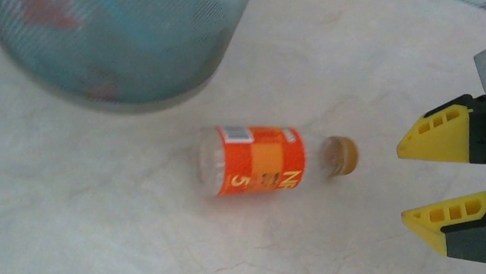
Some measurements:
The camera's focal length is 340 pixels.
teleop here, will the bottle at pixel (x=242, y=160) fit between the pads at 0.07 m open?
yes
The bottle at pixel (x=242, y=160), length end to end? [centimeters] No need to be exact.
around 16 cm
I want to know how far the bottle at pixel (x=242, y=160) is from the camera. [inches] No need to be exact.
around 10 in
